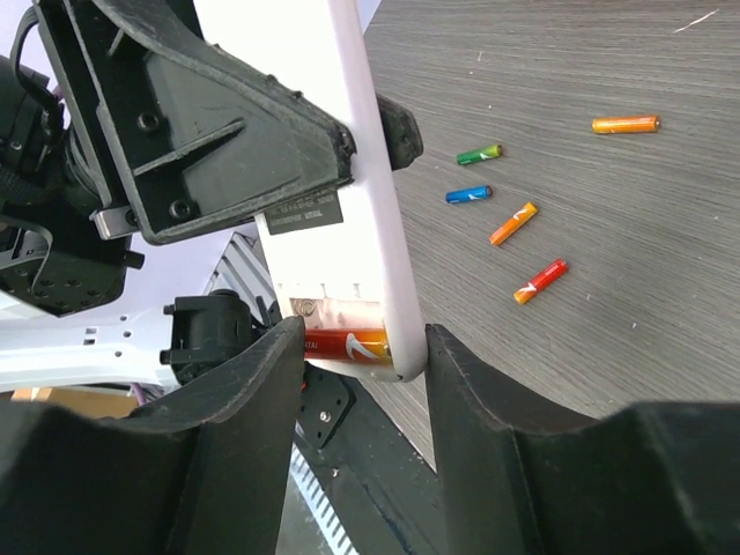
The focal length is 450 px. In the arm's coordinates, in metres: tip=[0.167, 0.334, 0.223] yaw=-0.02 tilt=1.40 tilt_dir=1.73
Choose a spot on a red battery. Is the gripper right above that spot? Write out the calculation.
Red battery: pixel (540, 282)
Where the gripper would land: (363, 331)
Offset right in the picture: about -0.023 m, after correcting for the viewing angle (in raw pixels, the point is right of the landing spot)
Offset up in the picture: about 0.090 m
Picture right, in the arm's axes = (cos(yaw), sin(yaw)) = (cos(-0.02), sin(-0.02)) = (1.000, -0.020)
Picture up, in the arm's axes = (-sin(yaw), cos(yaw)) = (0.020, 1.000)
Move = offset right * picture right + offset up * picture up = -0.023 * (1.000, -0.020) + 0.090 * (0.020, 1.000) = (-0.021, 0.090) m
Goal = tip + move = (0.167, 0.334) + (-0.021, 0.090) = (0.146, 0.424) m
Length of the move = sqrt((-0.021)^2 + 0.090^2) = 0.092 m
Lined up (within 0.02 m)? 0.092 >= 0.02, so no
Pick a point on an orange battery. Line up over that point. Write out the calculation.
Orange battery: pixel (523, 216)
Where the gripper would land: (363, 331)
Offset right in the picture: about -0.026 m, after correcting for the viewing angle (in raw pixels, the point is right of the landing spot)
Offset up in the picture: about 0.147 m
Picture right, in the arm's axes = (cos(yaw), sin(yaw)) = (cos(-0.02), sin(-0.02)) = (1.000, -0.020)
Picture up, in the arm's axes = (-sin(yaw), cos(yaw)) = (0.020, 1.000)
Move = offset right * picture right + offset up * picture up = -0.026 * (1.000, -0.020) + 0.147 * (0.020, 1.000) = (-0.023, 0.148) m
Goal = tip + move = (0.167, 0.334) + (-0.023, 0.148) = (0.144, 0.482) m
Length of the move = sqrt((-0.023)^2 + 0.148^2) = 0.150 m
Already lined up (within 0.02 m)? 0.150 >= 0.02, so no
